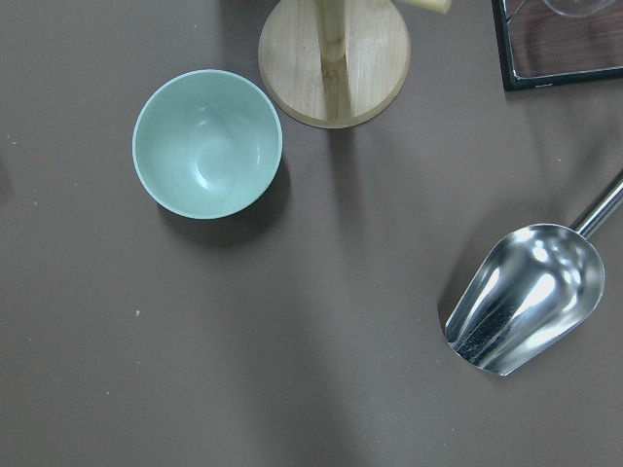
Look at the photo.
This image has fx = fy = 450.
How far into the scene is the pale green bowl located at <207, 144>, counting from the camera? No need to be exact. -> 0.44 meters.
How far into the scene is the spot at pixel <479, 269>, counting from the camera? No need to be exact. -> 0.40 meters.
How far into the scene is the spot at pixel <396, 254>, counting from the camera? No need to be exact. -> 0.43 meters.
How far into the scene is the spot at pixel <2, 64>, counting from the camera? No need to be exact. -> 0.47 meters.
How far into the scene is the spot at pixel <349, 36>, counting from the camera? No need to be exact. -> 0.44 meters.
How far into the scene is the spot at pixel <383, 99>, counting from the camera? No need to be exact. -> 0.44 meters.
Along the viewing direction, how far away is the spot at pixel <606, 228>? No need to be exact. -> 0.42 meters.
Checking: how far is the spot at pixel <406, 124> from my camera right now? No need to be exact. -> 0.44 meters.
